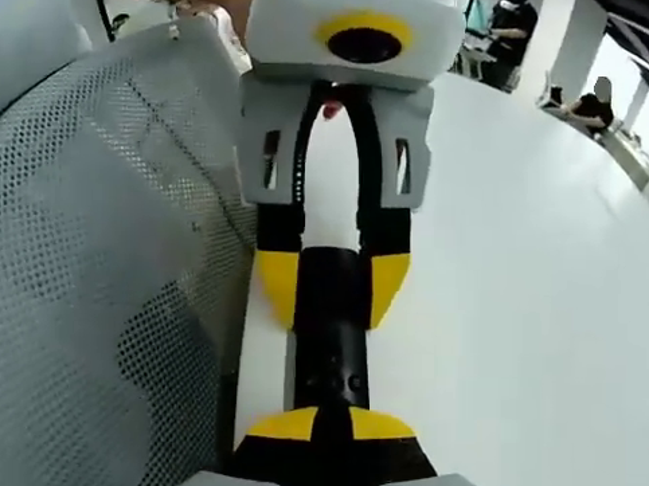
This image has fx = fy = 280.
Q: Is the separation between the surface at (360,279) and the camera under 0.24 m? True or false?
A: true
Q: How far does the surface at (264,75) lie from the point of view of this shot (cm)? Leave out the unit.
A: 10.9
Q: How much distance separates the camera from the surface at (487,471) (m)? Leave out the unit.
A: 0.104
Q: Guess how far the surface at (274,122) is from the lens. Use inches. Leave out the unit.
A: 4.9
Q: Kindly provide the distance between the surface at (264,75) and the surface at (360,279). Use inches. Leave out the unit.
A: 4.8
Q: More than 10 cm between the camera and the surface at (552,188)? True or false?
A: true
